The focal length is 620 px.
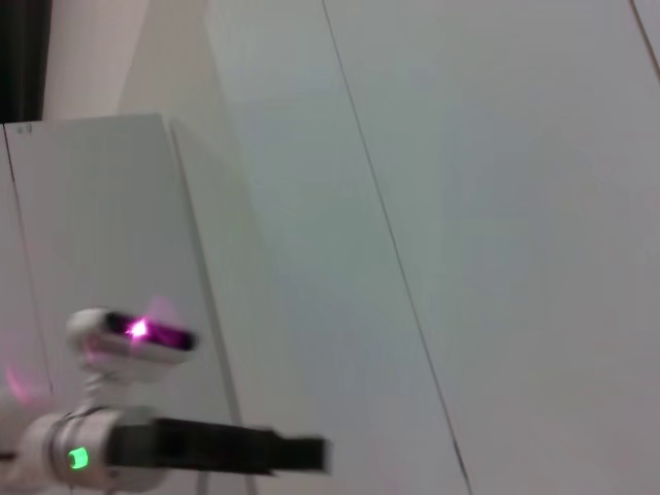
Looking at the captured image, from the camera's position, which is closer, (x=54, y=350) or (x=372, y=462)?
(x=372, y=462)

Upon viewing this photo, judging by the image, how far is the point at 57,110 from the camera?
2.660 meters

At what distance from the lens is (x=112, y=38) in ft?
5.662

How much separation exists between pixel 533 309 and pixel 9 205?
1170 mm

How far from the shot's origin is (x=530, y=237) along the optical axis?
581 mm

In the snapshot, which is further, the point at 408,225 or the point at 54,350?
the point at 54,350

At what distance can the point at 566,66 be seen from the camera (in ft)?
1.703

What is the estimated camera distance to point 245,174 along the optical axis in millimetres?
1119

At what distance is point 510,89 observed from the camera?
1.875 ft

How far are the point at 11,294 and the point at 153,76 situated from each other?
586 millimetres

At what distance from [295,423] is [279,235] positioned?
338 mm

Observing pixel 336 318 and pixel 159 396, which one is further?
pixel 159 396

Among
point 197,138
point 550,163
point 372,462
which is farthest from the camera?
point 197,138

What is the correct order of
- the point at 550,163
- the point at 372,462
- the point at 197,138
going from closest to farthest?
the point at 550,163
the point at 372,462
the point at 197,138

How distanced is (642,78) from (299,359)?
0.725 m

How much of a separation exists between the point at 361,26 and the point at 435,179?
21.9 cm

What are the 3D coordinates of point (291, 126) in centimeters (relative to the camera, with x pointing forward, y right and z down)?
(94.4, -6.9, -18.7)

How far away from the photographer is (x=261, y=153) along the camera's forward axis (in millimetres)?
1049

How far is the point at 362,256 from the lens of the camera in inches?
32.80

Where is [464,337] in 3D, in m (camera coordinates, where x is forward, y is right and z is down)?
(0.684, 0.140, 0.096)

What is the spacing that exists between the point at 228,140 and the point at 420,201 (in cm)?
56.0

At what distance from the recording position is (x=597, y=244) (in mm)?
523

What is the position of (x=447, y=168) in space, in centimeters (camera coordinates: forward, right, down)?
(66.2, 11.7, -8.6)
